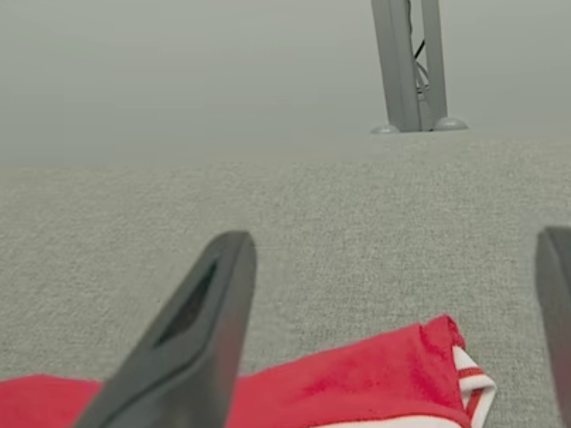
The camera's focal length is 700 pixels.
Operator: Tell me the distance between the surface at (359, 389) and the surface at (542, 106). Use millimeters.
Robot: About 580 mm.
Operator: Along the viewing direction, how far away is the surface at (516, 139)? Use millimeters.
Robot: About 414 mm.
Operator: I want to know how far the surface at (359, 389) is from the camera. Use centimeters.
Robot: About 23 cm.
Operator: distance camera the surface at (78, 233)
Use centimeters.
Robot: About 40 cm.
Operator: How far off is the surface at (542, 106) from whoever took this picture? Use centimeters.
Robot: About 72 cm.
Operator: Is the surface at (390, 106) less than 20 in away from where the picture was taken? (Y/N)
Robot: N.
